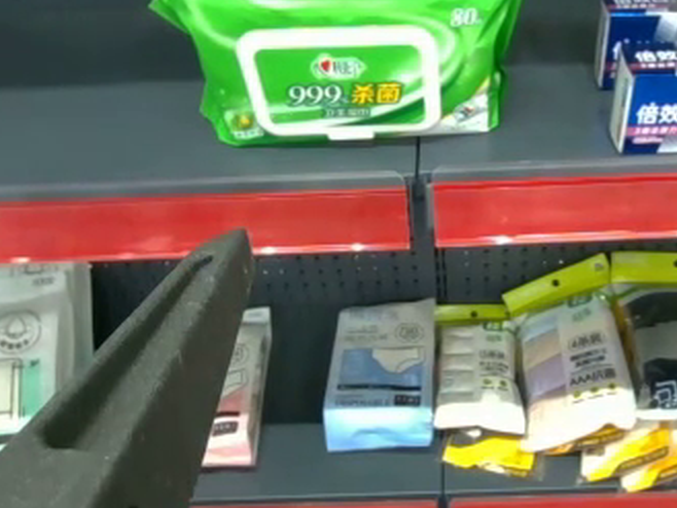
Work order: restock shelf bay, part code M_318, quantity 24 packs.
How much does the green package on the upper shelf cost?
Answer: Can't tell from the photo.
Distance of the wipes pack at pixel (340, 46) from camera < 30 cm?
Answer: No.
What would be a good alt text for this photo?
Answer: Store shelves with red edge strips hold various packaged goods, with a dark gripper finger in the foreground.
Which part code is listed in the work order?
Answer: M_318
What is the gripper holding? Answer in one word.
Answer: Nothing
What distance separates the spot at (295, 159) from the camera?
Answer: 45.4 cm.
